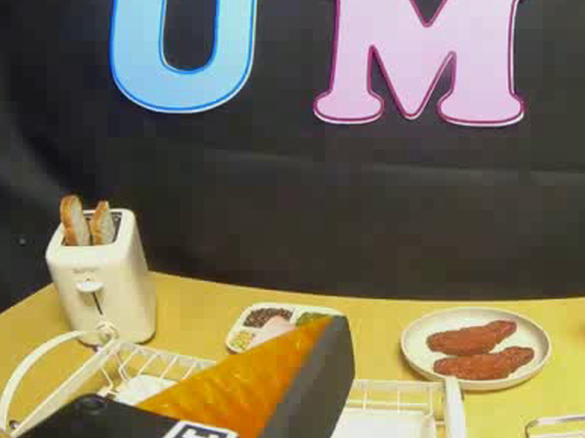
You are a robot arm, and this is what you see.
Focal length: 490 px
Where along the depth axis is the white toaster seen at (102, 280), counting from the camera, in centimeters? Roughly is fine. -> Around 62 cm.
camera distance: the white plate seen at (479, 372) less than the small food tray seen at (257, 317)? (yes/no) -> Yes.
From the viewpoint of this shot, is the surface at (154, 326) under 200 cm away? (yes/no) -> Yes.
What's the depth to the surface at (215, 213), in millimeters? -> Around 879 mm.
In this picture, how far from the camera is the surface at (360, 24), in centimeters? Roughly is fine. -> Around 72 cm.
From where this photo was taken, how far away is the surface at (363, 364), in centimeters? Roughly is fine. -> Around 64 cm.
